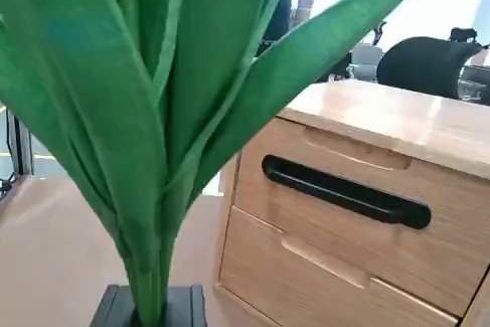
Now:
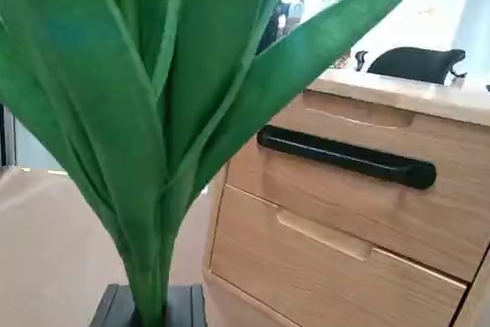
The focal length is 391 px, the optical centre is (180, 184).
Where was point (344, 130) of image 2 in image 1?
[345, 167]
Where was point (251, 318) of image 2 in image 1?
out of view
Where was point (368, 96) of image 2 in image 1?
[367, 137]
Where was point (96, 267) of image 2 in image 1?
[111, 281]
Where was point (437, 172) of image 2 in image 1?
[431, 215]
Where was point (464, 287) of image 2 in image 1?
[455, 321]
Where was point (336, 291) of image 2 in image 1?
[337, 313]
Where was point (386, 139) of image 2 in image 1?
[385, 179]
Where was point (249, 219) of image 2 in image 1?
[255, 241]
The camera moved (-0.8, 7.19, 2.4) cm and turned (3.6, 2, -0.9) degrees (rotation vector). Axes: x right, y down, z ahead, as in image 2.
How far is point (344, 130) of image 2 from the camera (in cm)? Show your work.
In image 1: (345, 167)
Lens distortion: small
Corrected for the turn = (345, 167) rotated by (-3.6, -2, 0.9) degrees = (329, 194)
Shift in y = 194 - 130 = 64 px
Pixels from centre = 194 - 184 = 10 px
Depth = (focal length * move down - pixels from centre * move ahead) / shift = (391 * 7.19 - 10 * 2.4) / 64 = (2811.29 - 24) / 64 = 2787.29 / 64 = 43.6 cm
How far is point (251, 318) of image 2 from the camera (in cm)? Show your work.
In image 1: out of view, so can't triangulate
Depth by eye ≈ 54.2 cm
